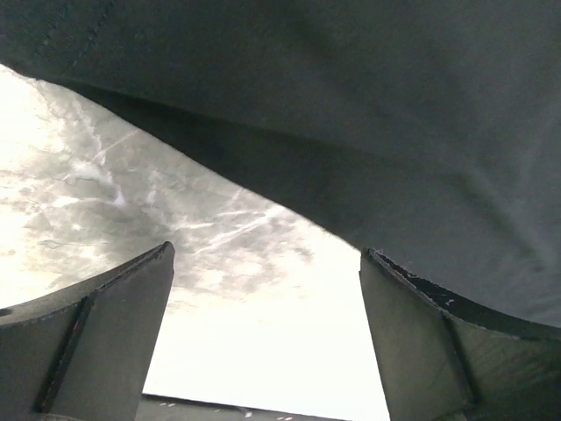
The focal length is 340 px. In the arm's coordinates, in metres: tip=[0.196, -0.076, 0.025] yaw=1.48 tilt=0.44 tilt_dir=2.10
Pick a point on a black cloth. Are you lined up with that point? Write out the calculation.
Black cloth: pixel (400, 122)
Spot straight below the gripper: (253, 227)
Offset right in the picture ≈ 0.070 m
Offset up in the picture ≈ 0.045 m
Picture right, in the arm's axes = (cos(yaw), sin(yaw)) = (cos(1.48), sin(1.48)) = (0.091, 0.996)
Picture up, in the arm's axes = (-sin(yaw), cos(yaw)) = (-0.996, 0.091)
Move = offset right × picture right + offset up × picture up = 0.070 × (0.091, 0.996) + 0.045 × (-0.996, 0.091) = (-0.038, 0.074) m
New position = tip + move = (0.196, -0.076) + (-0.038, 0.074) = (0.158, -0.002) m
Distance to move = √((-0.038)² + 0.074²) = 0.083 m
Lined up (within 0.02 m)? 0.083 ≥ 0.02, so no
